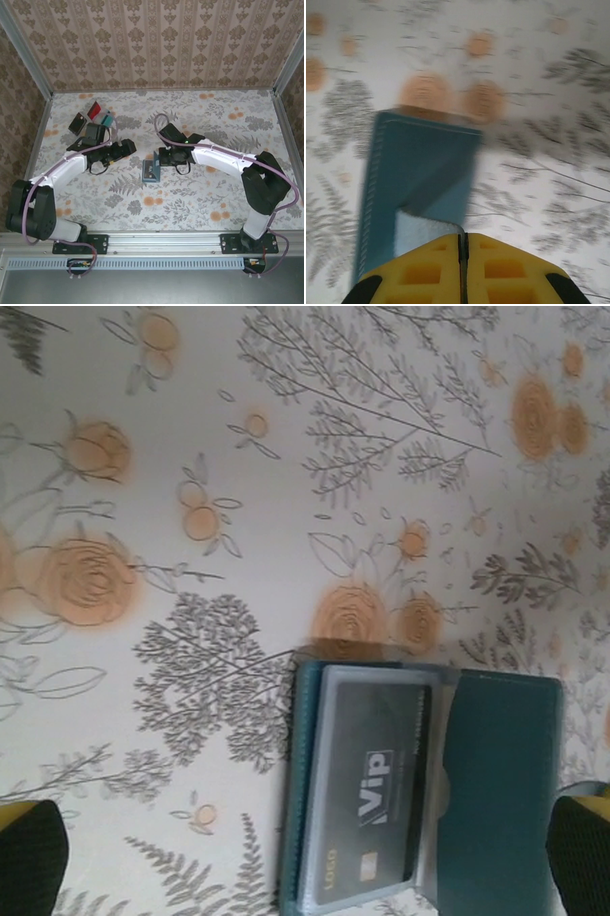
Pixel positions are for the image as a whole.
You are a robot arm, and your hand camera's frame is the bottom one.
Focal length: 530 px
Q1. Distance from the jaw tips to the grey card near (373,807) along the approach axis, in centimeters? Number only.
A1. 9.5

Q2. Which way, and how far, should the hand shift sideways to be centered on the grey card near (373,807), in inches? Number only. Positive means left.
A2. -1.2

